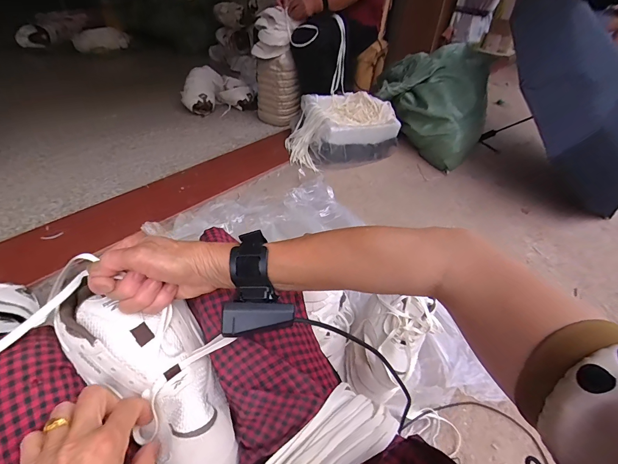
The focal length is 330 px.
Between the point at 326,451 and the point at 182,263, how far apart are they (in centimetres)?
21.9

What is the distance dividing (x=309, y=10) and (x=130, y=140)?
0.864 m

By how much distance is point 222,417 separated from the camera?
1.100ft

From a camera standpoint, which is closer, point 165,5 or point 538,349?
point 538,349

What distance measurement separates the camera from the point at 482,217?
1.247 metres

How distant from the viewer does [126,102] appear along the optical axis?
1.560 meters

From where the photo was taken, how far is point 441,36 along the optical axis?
1592mm

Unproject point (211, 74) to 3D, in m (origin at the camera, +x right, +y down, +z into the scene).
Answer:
(-0.465, -0.749, 1.584)

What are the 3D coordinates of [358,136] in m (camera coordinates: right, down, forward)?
(0.187, -0.361, 1.264)

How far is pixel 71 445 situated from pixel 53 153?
1.314 metres

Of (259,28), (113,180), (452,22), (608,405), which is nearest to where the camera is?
(608,405)

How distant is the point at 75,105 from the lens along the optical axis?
1492 millimetres

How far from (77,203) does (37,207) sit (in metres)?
0.105

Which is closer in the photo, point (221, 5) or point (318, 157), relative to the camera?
point (318, 157)

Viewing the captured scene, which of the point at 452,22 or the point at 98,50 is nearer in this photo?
the point at 452,22

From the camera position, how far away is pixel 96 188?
3.552ft

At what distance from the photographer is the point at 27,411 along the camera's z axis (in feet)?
0.949

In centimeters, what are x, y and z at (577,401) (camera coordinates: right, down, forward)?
(14.4, 9.1, 17.9)

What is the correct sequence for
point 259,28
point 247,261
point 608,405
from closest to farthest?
1. point 608,405
2. point 247,261
3. point 259,28

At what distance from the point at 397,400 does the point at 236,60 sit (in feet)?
6.882

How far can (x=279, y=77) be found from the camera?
4.409 ft

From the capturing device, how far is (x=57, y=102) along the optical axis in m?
1.499

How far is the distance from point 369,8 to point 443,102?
1.582 ft
